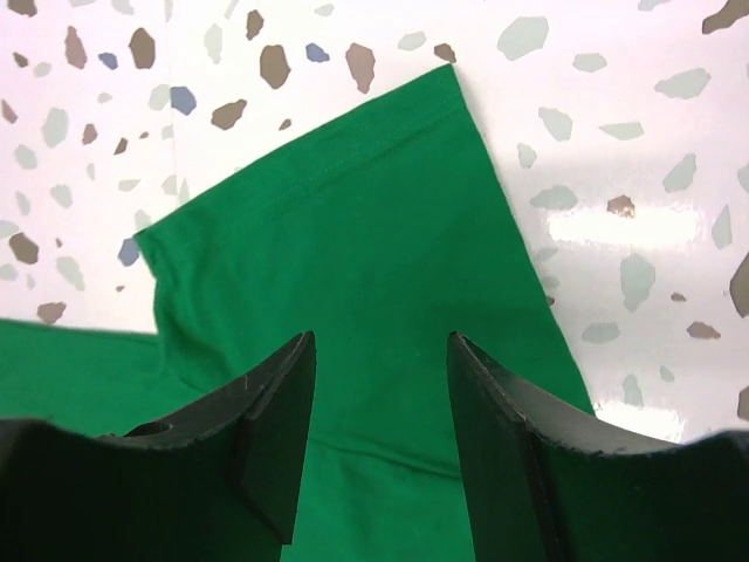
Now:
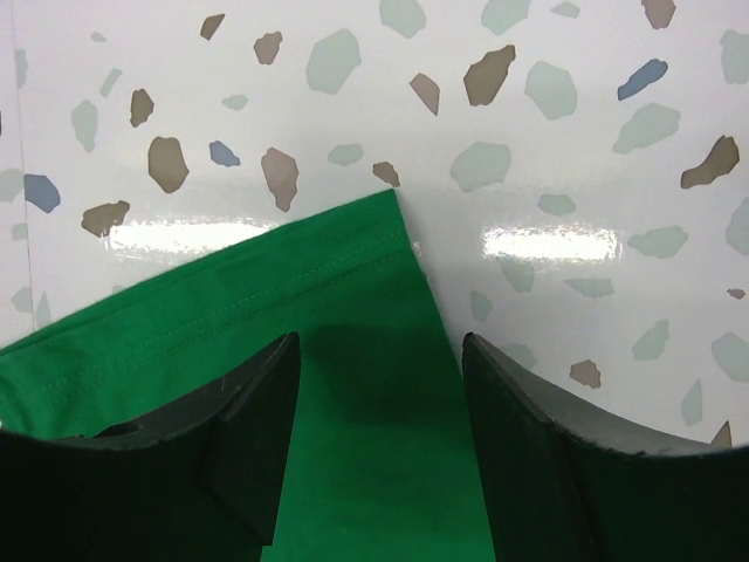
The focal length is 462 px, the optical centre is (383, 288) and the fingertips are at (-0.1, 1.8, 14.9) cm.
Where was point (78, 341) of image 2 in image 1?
[211, 209]
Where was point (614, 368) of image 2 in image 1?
[647, 200]
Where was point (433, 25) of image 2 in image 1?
out of view
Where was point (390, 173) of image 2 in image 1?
[448, 52]
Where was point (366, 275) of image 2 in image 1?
[431, 134]
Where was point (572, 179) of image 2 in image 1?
[603, 38]
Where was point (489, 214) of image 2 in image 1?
[531, 77]
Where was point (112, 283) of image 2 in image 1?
[234, 165]
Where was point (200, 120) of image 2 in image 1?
[298, 28]
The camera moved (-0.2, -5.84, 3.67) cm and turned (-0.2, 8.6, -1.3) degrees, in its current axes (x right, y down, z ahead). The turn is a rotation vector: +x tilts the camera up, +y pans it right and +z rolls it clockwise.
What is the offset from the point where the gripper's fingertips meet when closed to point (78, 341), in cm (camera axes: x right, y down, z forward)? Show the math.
Same point in image 1: (211, 209)
Lens distortion: small
With the camera's turn undone = (211, 209) rotated by (0.2, -8.6, 1.3) degrees = (129, 197)
Parallax in y = 197 − 341 = -144 px
Pixels from centre = 197 − 288 = -91 px
Depth = (focal length × move down − pixels from centre × move ahead) / parallax = (462 × (-5.84) − (-91) × 3.67) / (-144) = (-2698.08 − (-333.97)) / (-144) = -2364.11 / (-144) = 16.4 cm
Right of the camera = (x − centre x) × depth / focal length = (78 − 383) × 16.4 / 462 = -10.8 cm
Down from the camera = (y − centre y) × depth / focal length = (341 − 288) × 16.4 / 462 = 1.9 cm
Offset = (right, down, depth) − fingertips = (-10.8, 1.9, 16.4) − (-0.1, 1.8, 14.9) = (-10.7, 0.1, 1.5) cm
Is that point where the fingertips would close? no
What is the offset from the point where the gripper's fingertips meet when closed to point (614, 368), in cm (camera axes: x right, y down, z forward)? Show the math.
Same point in image 1: (647, 200)
Lens distortion: small
With the camera's turn undone = (647, 200) rotated by (0.2, -8.6, 1.3) degrees = (564, 209)
Parallax in y = 209 − 368 = -159 px
Pixels from centre = 209 − 288 = -79 px
Depth = (focal length × move down − pixels from centre × move ahead) / parallax = (462 × (-5.84) − (-79) × 3.67) / (-159) = (-2698.08 − (-289.93)) / (-159) = -2408.15 / (-159) = 15.1 cm
Right of the camera = (x − centre x) × depth / focal length = (614 − 383) × 15.1 / 462 = 7.5 cm
Down from the camera = (y − centre y) × depth / focal length = (368 − 288) × 15.1 / 462 = 2.6 cm
Offset = (right, down, depth) − fingertips = (7.5, 2.6, 15.1) − (-0.1, 1.8, 14.9) = (7.6, 0.8, 0.2) cm
Is that point where the fingertips would close? no
